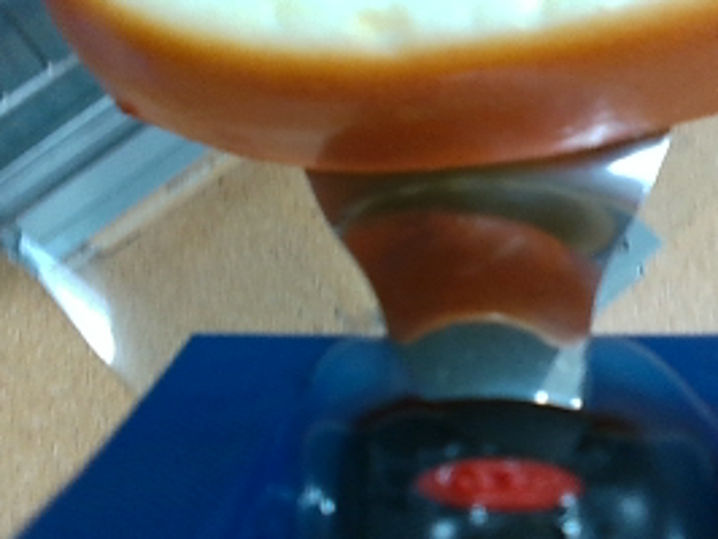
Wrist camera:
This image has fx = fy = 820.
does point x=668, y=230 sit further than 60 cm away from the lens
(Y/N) N
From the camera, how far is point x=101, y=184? The z-distance from the camera to point x=101, y=184 is 34.5 cm.
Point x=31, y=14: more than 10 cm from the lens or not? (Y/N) Y
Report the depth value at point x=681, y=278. Relative to the camera, point x=681, y=278 sits at a depth of 38.6 cm.
